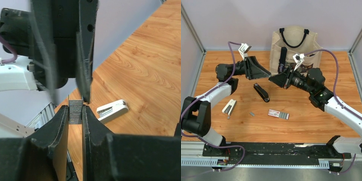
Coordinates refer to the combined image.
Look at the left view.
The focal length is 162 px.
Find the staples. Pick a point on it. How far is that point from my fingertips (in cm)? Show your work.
Where the fingertips would meet: pixel (67, 109), depth ≈ 14.9 cm
Staples: pixel (75, 111), depth ≈ 13.8 cm
Forward = object depth - fingertip depth = 13.8 - 14.9 = -1.1 cm
Right of the fingertips ≈ 0.7 cm
Down from the fingertips ≈ 0.1 cm
Total distance = sqrt(forward^2 + right^2 + down^2) = sqrt((-1.1)^2 + 0.7^2 + 0.1^2) = 1.3 cm
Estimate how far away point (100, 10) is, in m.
0.675
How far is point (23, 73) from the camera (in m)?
0.298
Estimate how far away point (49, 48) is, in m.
0.152
